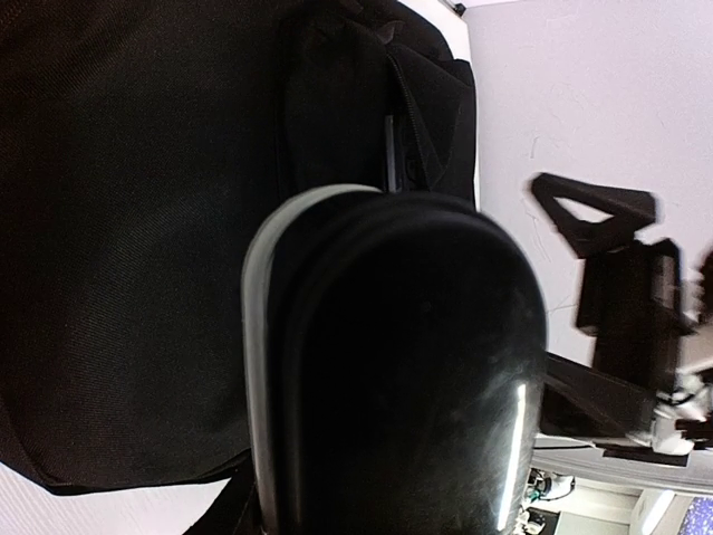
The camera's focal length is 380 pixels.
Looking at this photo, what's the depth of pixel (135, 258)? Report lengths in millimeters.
approximately 142 mm
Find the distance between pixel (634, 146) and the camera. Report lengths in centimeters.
approximately 55.2 cm
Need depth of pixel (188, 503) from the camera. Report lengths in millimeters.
approximately 236 mm
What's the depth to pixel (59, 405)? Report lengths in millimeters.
approximately 112 mm
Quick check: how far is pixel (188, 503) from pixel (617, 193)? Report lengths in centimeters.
approximately 36.2 cm
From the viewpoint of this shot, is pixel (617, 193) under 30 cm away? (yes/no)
yes
